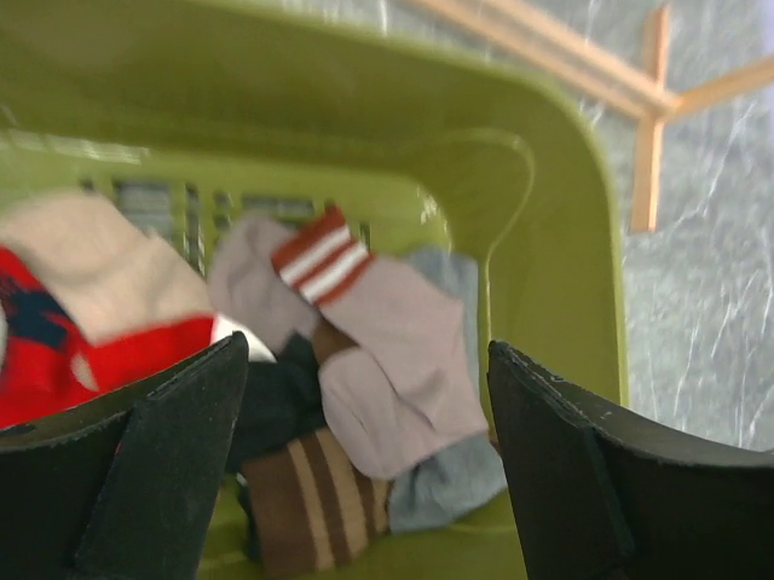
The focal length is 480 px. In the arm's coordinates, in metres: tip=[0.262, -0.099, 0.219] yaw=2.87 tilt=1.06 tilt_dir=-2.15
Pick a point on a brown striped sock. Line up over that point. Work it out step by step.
Brown striped sock: at (302, 496)
Going straight down, the gripper lands at: (258, 343)
Gap right in the image: about 0.023 m
Gap up in the image: about -0.087 m
Image right, in the arm's axes = (cos(yaw), sin(yaw)) = (cos(2.87), sin(2.87)) = (-0.963, 0.268)
Image up, in the arm's axes = (-sin(yaw), cos(yaw)) = (-0.268, -0.963)
Move = gap right * image right + gap up * image up = 0.023 * (-0.963, 0.268) + (-0.087) * (-0.268, -0.963) = (0.001, 0.090) m
Goal = tip + move = (0.262, -0.099) + (0.001, 0.090) = (0.263, -0.009) m
Distance to move = sqrt(0.001^2 + 0.090^2) = 0.090 m
Lined up to begin with (within 0.02 m)? 0.090 >= 0.02, so no
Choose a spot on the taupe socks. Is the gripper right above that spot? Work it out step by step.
Taupe socks: at (405, 349)
Going straight down, the gripper lands at: (258, 343)
Gap right in the image: about 0.095 m
Gap up in the image: about -0.004 m
Image right, in the arm's axes = (cos(yaw), sin(yaw)) = (cos(2.87), sin(2.87)) = (-0.963, 0.268)
Image up, in the arm's axes = (-sin(yaw), cos(yaw)) = (-0.268, -0.963)
Move = gap right * image right + gap up * image up = 0.095 * (-0.963, 0.268) + (-0.004) * (-0.268, -0.963) = (-0.090, 0.029) m
Goal = tip + move = (0.262, -0.099) + (-0.090, 0.029) = (0.172, -0.070) m
Distance to move = sqrt((-0.090)^2 + 0.029^2) = 0.095 m
Lined up (within 0.02 m)? 0.095 >= 0.02, so no
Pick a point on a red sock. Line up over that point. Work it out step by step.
Red sock: at (110, 349)
Going straight down, the gripper lands at: (258, 343)
Gap right in the image: about -0.077 m
Gap up in the image: about -0.004 m
Image right, in the arm's axes = (cos(yaw), sin(yaw)) = (cos(2.87), sin(2.87)) = (-0.963, 0.268)
Image up, in the arm's axes = (-sin(yaw), cos(yaw)) = (-0.268, -0.963)
Move = gap right * image right + gap up * image up = -0.077 * (-0.963, 0.268) + (-0.004) * (-0.268, -0.963) = (0.075, -0.017) m
Goal = tip + move = (0.262, -0.099) + (0.075, -0.017) = (0.337, -0.116) m
Distance to move = sqrt(0.075^2 + (-0.017)^2) = 0.077 m
Lined up to begin with (within 0.02 m)? 0.077 >= 0.02, so no
